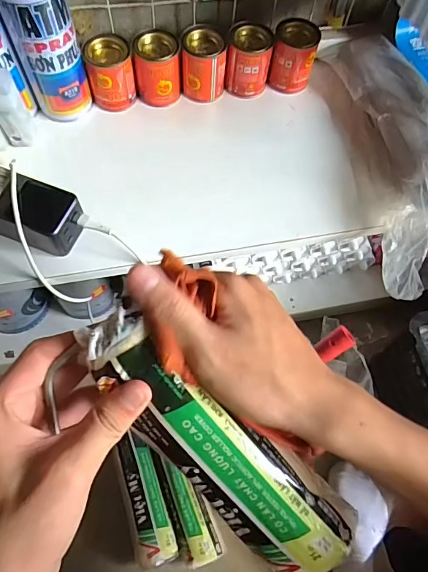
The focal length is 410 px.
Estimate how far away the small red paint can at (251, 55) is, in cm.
52.5
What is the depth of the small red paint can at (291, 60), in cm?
53.2
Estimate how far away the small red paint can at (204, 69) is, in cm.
51.5
